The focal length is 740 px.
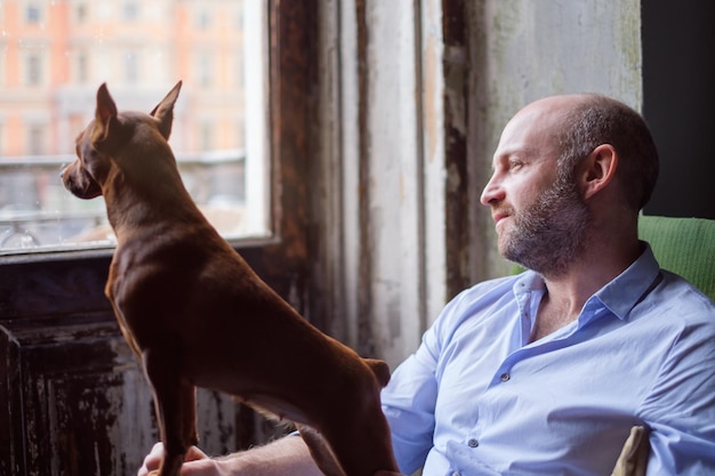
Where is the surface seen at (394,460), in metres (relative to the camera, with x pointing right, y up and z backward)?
(0.04, -0.25, -0.82)

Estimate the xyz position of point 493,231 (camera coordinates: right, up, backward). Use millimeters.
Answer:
(333, 17, -1797)

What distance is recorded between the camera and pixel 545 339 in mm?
1180

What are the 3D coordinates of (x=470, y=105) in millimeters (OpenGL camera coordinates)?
(276, 325, -1807)

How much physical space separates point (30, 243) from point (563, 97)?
1241 mm

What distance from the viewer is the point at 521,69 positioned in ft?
5.63

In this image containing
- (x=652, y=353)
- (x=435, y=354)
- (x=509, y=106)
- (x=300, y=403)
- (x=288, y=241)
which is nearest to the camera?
(x=300, y=403)

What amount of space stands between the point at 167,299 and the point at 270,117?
4.43 ft

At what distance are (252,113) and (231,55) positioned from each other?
0.56ft

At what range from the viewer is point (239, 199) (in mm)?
2148

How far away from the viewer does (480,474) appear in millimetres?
1173

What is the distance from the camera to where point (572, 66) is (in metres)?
1.63

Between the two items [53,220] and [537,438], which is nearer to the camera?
[537,438]

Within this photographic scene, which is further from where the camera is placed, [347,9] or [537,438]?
[347,9]

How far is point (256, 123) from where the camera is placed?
2.07 meters

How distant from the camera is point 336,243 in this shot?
6.87 ft

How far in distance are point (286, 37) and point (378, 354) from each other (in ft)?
2.99

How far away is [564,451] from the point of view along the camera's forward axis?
3.54 ft

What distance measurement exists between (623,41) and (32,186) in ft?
4.54

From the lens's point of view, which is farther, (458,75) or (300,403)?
(458,75)

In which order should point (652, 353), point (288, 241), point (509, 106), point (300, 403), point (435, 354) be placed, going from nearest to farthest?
point (300, 403) < point (652, 353) < point (435, 354) < point (509, 106) < point (288, 241)

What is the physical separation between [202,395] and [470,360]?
90 centimetres

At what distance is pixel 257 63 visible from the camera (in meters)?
2.04
